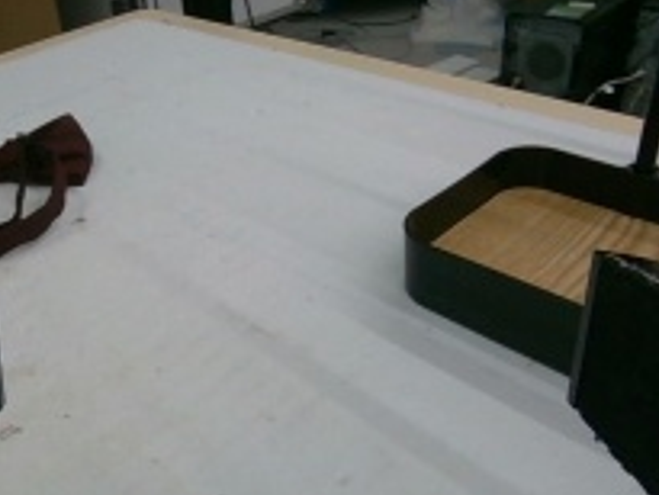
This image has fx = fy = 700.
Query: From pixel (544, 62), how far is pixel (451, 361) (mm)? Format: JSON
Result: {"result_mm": 1420}
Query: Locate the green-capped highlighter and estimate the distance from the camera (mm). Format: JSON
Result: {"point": null, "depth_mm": null}
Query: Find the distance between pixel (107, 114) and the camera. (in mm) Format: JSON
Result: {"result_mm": 471}
